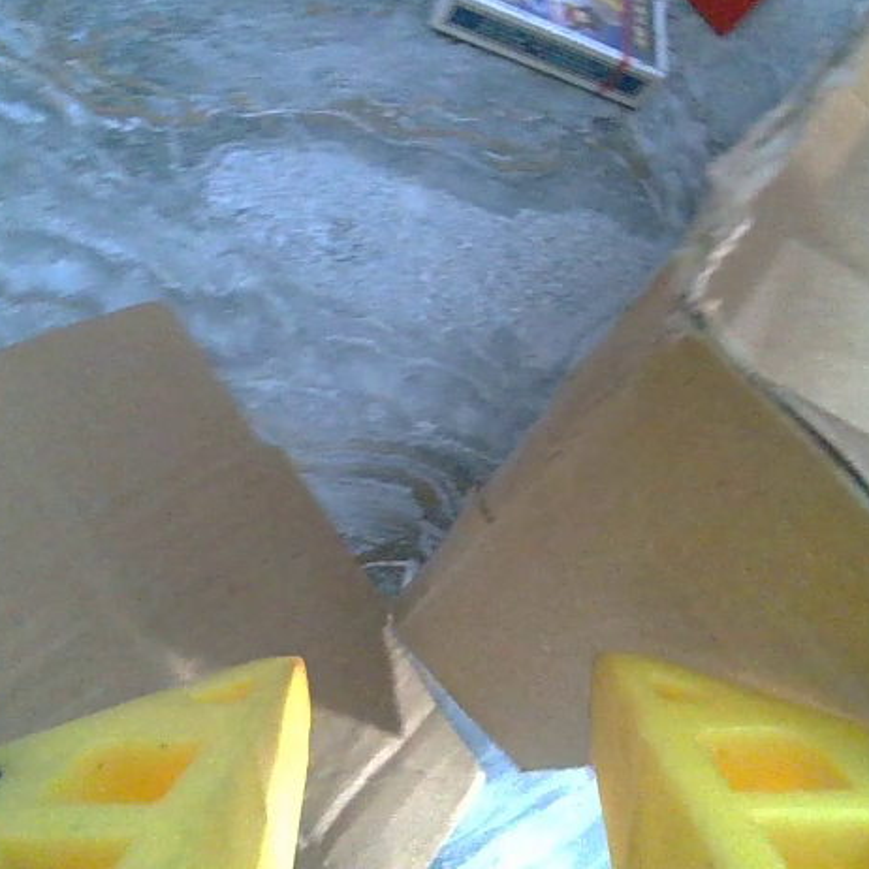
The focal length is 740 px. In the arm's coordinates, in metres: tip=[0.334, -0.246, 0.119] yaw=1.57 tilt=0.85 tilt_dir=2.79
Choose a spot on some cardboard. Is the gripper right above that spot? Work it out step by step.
Cardboard: at (64, 531)
Where the gripper would land: (297, 688)
Error right in the image ~ -0.058 m
Error up in the image ~ 0.034 m
Image right, in the arm's axes = (cos(yaw), sin(yaw)) = (cos(1.57), sin(1.57)) = (0.001, 1.000)
Image up, in the arm's axes = (-sin(yaw), cos(yaw)) = (-1.000, 0.001)
Move = error right * image right + error up * image up = -0.058 * (0.001, 1.000) + 0.034 * (-1.000, 0.001) = (-0.034, -0.058) m
New position = tip + move = (0.334, -0.246) + (-0.034, -0.058) = (0.300, -0.304) m
Length of the move = sqrt((-0.034)**2 + (-0.058)**2) = 0.067 m
Lined up (within 0.02 m)? 0.067 >= 0.02, so no
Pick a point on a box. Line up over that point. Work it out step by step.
Box: at (584, 23)
Where the gripper would land: (297, 688)
Error right in the image ~ 0.083 m
Error up in the image ~ 0.224 m
Image right, in the arm's axes = (cos(yaw), sin(yaw)) = (cos(1.57), sin(1.57)) = (0.001, 1.000)
Image up, in the arm's axes = (-sin(yaw), cos(yaw)) = (-1.000, 0.001)
Move = error right * image right + error up * image up = 0.083 * (0.001, 1.000) + 0.224 * (-1.000, 0.001) = (-0.224, 0.083) m
New position = tip + move = (0.334, -0.246) + (-0.224, 0.083) = (0.110, -0.163) m
Length of the move = sqrt((-0.224)**2 + 0.083**2) = 0.239 m
Lined up before moving (within 0.02 m)? 0.239 >= 0.02, so no
